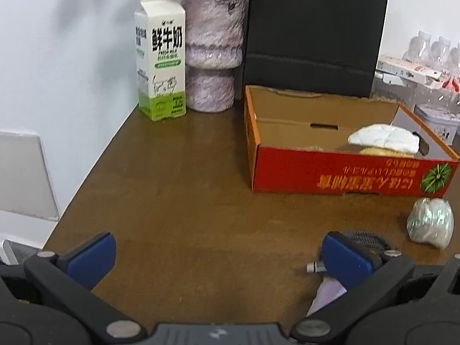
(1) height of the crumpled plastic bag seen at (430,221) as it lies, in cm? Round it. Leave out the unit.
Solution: 5
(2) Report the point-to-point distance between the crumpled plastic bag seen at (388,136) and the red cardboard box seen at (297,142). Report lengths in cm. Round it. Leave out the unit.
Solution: 16
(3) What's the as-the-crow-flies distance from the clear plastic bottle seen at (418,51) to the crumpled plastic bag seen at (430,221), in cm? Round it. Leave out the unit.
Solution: 48
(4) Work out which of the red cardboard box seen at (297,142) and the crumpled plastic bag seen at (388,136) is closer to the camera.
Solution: crumpled plastic bag
